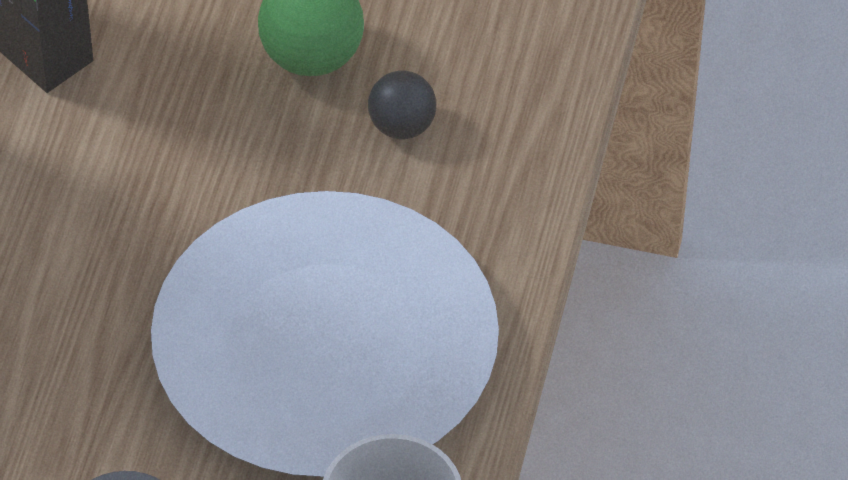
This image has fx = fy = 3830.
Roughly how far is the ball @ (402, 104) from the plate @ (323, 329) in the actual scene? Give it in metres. 0.16
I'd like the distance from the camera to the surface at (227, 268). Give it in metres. 2.31
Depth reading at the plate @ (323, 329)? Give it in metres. 2.30
